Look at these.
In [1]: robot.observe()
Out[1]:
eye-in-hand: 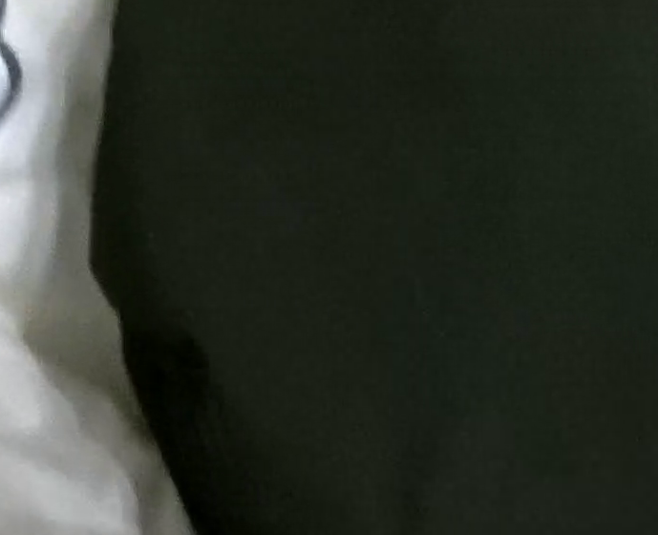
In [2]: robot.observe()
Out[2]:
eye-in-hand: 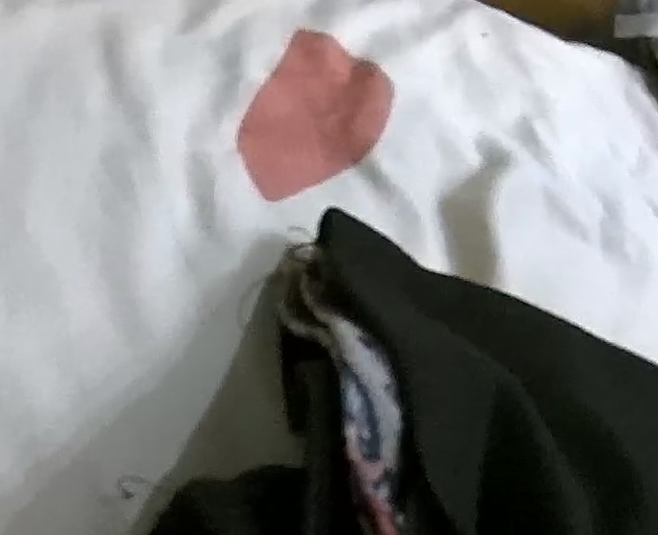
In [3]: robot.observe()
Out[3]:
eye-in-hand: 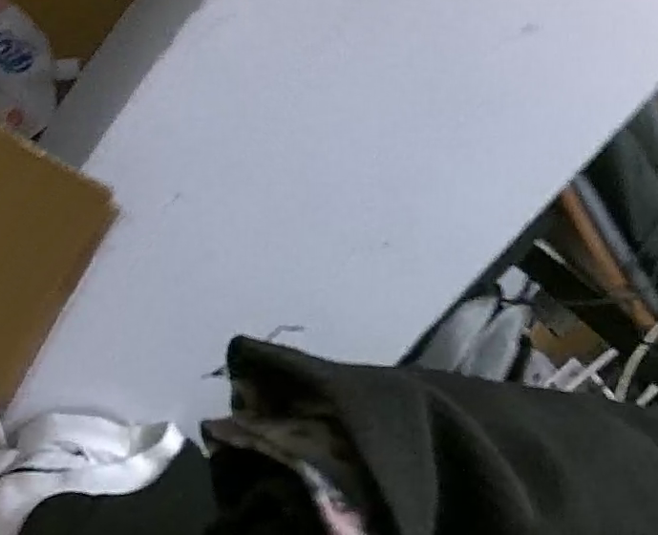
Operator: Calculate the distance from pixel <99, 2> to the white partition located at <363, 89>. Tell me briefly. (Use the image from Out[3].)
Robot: I get 14.2 inches.
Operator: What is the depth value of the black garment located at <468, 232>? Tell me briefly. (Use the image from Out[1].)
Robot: Close to 7.4 inches.
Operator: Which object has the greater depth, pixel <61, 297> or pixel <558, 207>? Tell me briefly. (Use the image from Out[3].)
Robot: Pixel <558, 207> sits farther back.
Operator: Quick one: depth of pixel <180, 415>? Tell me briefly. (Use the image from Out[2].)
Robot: It's 6.4 inches away.
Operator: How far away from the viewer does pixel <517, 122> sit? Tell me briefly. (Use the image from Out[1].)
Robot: It's 7.9 inches away.
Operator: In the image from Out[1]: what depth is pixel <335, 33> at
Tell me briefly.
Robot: Approximately 7.3 inches.
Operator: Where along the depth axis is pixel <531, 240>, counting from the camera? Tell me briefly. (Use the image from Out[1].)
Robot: 7.7 inches from the camera.
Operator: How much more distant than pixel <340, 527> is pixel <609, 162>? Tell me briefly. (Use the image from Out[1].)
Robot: Depth difference is 2.2 inches.
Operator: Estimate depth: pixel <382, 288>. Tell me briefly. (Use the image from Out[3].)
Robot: Around 16.5 inches.
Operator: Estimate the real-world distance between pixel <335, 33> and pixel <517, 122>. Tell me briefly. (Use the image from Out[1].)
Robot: Just about 2.3 inches.
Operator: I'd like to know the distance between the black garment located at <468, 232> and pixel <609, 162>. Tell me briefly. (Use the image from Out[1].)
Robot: About 2.4 inches, straight-line.
